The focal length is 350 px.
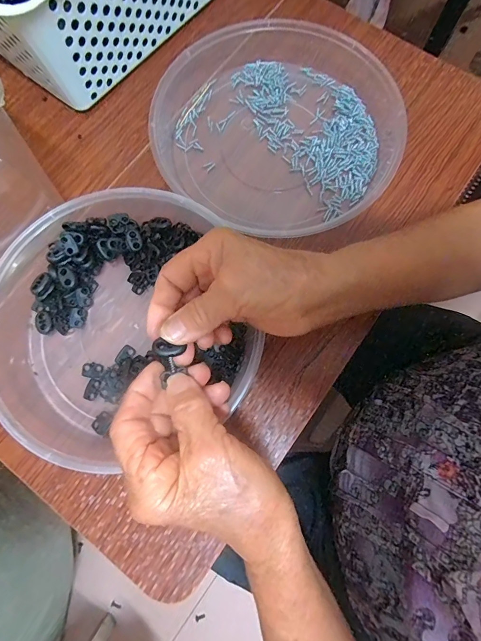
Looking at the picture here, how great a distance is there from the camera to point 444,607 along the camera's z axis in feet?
0.66

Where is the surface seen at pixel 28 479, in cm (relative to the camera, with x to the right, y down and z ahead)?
(-17.5, 13.2, 29.3)

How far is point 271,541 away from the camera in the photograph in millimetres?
186

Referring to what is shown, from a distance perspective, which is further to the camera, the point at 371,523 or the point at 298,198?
the point at 298,198

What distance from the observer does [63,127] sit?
0.36 metres

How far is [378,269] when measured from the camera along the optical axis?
0.22m

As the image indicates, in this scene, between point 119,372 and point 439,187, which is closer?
point 119,372

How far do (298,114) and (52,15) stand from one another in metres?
0.23

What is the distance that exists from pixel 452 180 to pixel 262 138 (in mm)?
193

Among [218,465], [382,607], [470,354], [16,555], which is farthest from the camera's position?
[16,555]

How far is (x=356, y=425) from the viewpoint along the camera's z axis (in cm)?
36.0

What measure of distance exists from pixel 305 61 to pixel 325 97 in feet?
0.22

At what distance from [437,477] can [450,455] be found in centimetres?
1.8

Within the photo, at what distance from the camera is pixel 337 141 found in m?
0.35

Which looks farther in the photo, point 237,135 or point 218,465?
point 237,135

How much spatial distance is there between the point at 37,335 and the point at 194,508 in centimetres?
22.6

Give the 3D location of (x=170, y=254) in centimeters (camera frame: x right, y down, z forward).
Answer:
(-6.4, -6.1, 31.8)

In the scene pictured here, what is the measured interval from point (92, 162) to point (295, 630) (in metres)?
0.41

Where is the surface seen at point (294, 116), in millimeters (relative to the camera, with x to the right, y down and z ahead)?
(56, -214, 361)

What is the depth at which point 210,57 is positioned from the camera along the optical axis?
36.6 cm

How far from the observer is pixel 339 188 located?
34.0 cm

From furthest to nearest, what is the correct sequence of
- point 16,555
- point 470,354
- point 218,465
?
1. point 16,555
2. point 470,354
3. point 218,465

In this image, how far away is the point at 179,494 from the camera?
6.93 inches
